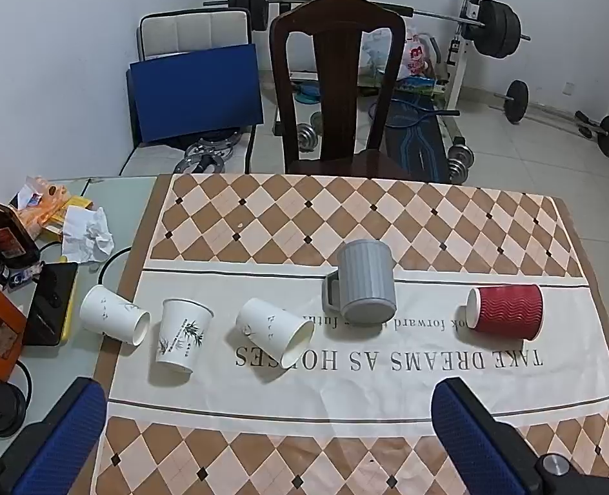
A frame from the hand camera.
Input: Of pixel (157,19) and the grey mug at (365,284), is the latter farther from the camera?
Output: no
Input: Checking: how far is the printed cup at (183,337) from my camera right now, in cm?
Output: about 48.7 cm
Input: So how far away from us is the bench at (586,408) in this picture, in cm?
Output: about 48.4 cm
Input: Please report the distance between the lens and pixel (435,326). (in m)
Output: about 0.576 m
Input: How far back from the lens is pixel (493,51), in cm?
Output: about 174.4 cm
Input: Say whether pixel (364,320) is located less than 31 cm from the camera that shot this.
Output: no
